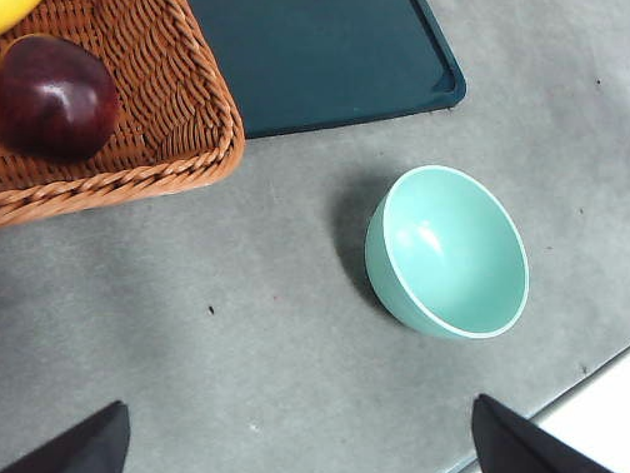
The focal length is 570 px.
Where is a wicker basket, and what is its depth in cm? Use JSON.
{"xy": [175, 139], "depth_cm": 32.8}
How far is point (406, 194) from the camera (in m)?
0.410
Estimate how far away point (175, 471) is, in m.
0.297
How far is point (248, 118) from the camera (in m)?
0.391
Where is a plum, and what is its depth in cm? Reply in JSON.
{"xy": [51, 98], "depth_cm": 26.2}
